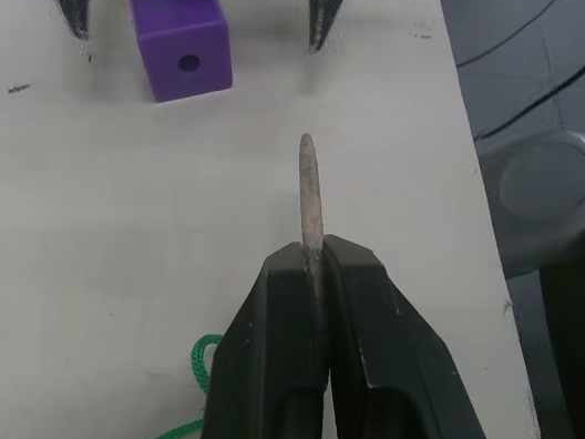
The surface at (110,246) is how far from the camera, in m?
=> 0.124 metres.
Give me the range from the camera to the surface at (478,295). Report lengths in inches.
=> 4.9 inches.
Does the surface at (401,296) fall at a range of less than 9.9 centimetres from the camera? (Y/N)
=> Y.
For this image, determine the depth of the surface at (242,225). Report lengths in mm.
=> 128 millimetres.
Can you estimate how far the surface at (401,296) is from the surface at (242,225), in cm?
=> 6.6 centimetres.
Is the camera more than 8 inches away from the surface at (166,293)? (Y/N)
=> N.
